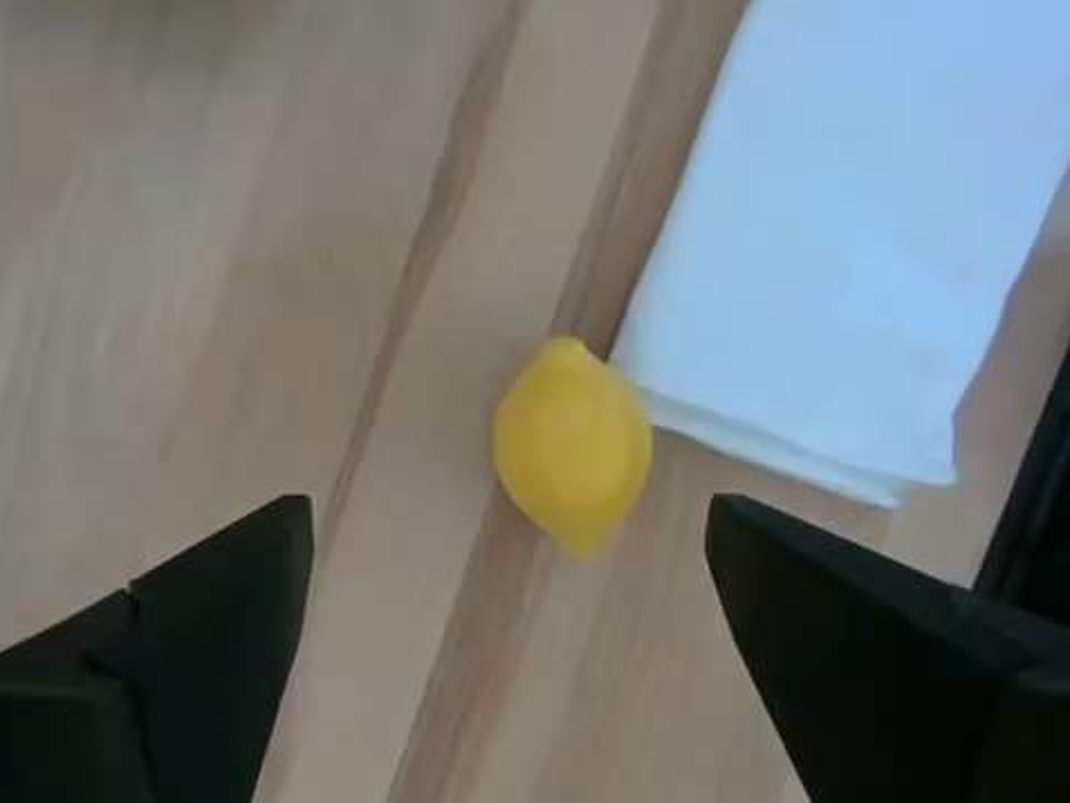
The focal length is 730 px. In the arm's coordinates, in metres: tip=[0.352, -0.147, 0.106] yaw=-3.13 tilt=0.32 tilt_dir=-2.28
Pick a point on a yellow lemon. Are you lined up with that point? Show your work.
Yellow lemon: at (570, 422)
Where the gripper would land: (406, 432)
Error right in the picture ≈ 0.038 m
Error up in the picture ≈ 0.007 m
Picture right, in the arm's axes = (cos(yaw), sin(yaw)) = (cos(-3.13), sin(-3.13)) = (-1.000, -0.012)
Picture up, in the arm's axes = (-sin(yaw), cos(yaw)) = (0.012, -1.000)
Move = error right · picture right + error up · picture up = 0.038 · (-1.000, -0.012) + 0.007 · (0.012, -1.000) = (-0.038, -0.007) m
Target = tip + move = (0.352, -0.147) + (-0.038, -0.007) = (0.314, -0.154) m
Length of the move = √((-0.038)² + (-0.007)²) = 0.039 m
Lined up (within 0.02 m)? 0.039 ≥ 0.02, so no
